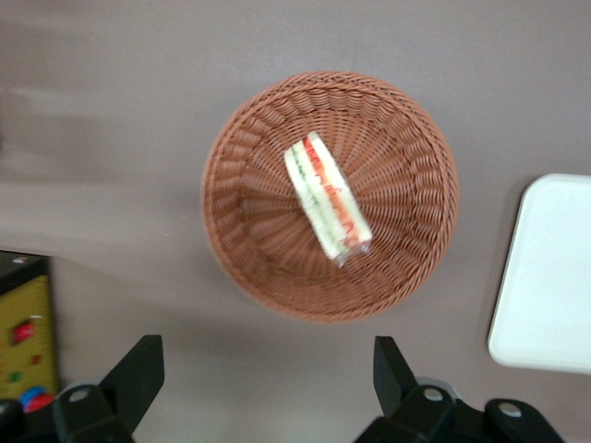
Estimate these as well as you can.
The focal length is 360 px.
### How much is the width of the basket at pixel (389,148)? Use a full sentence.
The physical width of the basket at pixel (389,148) comes out to 0.288 metres.

